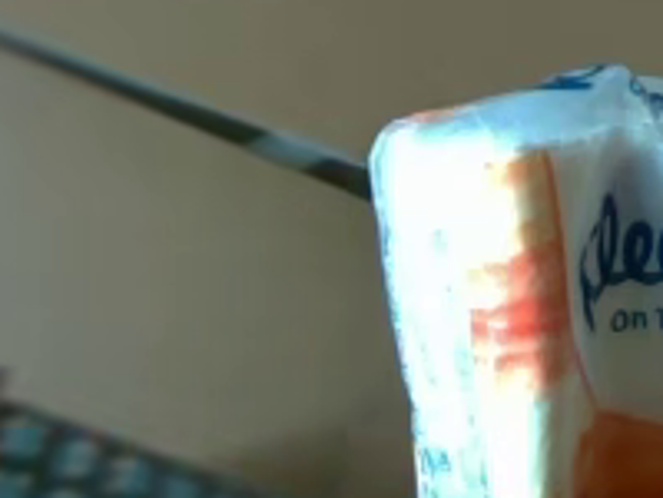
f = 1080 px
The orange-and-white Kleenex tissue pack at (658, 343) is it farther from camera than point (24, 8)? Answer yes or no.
no
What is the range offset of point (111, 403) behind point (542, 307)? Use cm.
around 81.1 cm
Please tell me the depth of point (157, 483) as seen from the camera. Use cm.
around 51.6 cm
